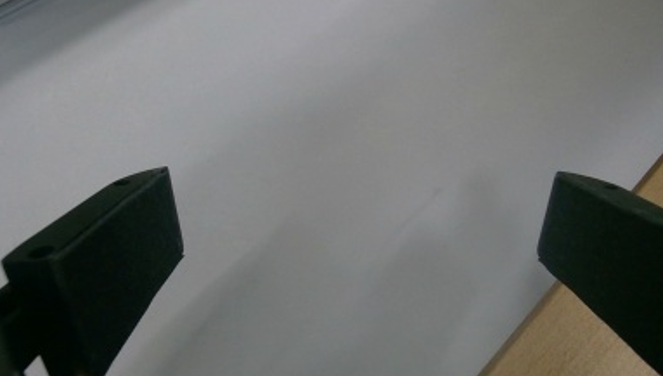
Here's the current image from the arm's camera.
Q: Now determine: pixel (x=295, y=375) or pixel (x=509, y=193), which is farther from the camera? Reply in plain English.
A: Pixel (x=509, y=193) is the more distant one.
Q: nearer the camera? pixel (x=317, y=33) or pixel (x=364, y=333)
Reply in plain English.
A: The closer one is pixel (x=364, y=333).
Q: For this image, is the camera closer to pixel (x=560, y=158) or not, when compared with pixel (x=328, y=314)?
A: No
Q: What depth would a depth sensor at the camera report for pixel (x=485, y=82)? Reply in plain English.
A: The depth is 15.0 centimeters.
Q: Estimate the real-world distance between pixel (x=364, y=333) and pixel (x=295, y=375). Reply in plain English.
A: I get 2.3 centimeters.
